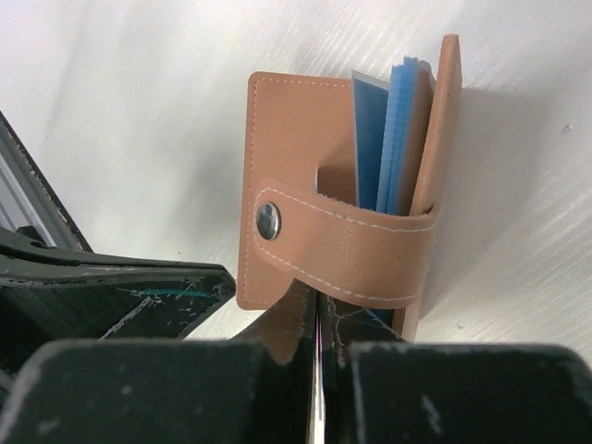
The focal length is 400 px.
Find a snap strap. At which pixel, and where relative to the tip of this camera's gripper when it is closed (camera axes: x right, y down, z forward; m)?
(349, 245), offset (0.005, -0.011, -0.051)

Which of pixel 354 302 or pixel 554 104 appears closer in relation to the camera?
pixel 354 302

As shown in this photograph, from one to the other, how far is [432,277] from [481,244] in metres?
0.025

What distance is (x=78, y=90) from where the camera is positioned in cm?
30.3

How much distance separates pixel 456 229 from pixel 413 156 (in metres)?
0.057

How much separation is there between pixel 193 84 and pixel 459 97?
153 mm

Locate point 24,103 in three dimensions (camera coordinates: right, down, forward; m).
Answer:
(-0.228, -0.100, 0.351)

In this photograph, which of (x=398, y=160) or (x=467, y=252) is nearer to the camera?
(x=398, y=160)

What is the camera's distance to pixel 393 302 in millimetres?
100

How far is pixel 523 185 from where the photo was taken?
143mm

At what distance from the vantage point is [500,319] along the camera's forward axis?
0.504 ft

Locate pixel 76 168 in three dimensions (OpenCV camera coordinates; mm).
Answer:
(-169, -41, 319)

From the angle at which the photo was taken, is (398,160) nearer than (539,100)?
Yes

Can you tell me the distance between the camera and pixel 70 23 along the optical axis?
0.296 m

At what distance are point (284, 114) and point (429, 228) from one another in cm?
8.8

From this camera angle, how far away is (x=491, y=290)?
15.4cm

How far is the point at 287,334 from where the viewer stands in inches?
3.18

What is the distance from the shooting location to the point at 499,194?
0.148m
